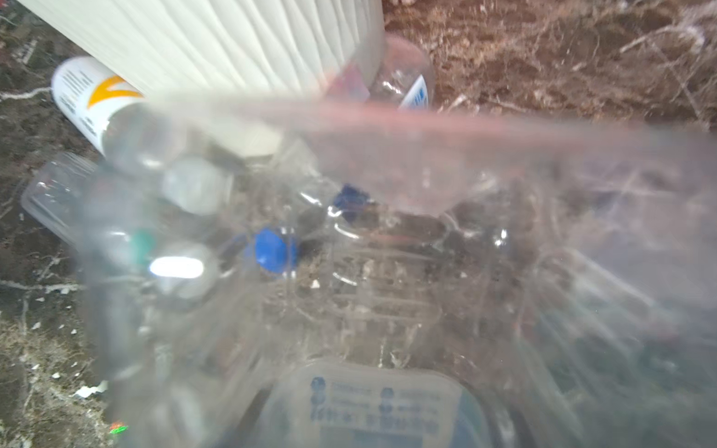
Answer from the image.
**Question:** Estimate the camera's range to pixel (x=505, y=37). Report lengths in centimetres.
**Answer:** 26.9cm

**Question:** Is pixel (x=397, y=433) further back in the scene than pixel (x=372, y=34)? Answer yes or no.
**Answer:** No

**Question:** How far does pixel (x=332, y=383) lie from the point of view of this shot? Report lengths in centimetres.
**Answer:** 21.7cm

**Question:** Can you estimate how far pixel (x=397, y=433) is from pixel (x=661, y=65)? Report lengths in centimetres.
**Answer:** 32.0cm

